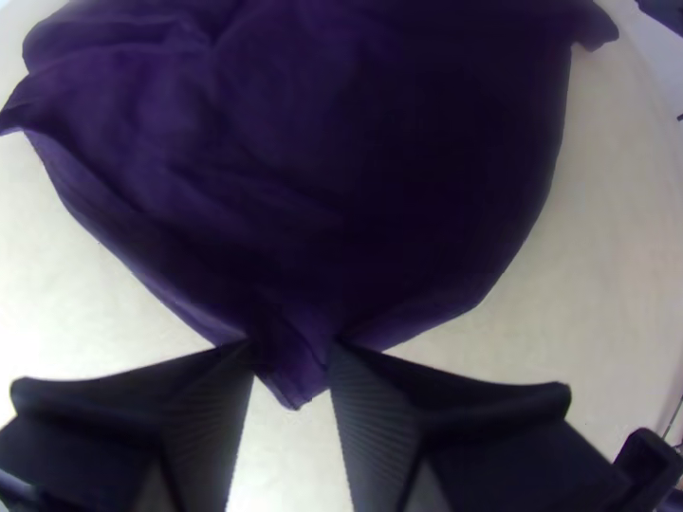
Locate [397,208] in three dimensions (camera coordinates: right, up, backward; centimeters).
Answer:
(2.6, 2.2, -14.8)

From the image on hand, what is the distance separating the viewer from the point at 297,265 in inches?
5.33

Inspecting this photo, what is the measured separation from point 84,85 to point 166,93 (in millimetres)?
59

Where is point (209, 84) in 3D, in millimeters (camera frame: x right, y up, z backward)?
(-61, 85, -134)

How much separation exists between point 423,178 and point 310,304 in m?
0.081

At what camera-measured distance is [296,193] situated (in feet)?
0.454

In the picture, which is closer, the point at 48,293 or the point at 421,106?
the point at 48,293

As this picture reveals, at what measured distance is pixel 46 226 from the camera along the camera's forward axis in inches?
4.53

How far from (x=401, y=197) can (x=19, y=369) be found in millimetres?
218

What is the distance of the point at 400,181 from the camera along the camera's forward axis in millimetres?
150

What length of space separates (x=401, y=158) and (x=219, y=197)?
8.7 cm

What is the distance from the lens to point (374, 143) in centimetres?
15.0

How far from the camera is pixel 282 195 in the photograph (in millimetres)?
137

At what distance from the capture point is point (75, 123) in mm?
121

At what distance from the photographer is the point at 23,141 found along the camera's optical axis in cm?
11.6

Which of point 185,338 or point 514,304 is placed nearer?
point 185,338

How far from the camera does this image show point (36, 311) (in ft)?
0.354

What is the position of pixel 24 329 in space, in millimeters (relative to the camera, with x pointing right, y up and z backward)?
(-159, -38, -104)

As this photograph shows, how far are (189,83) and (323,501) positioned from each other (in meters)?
0.214

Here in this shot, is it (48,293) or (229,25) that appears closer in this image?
(48,293)

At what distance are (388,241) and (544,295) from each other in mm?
107
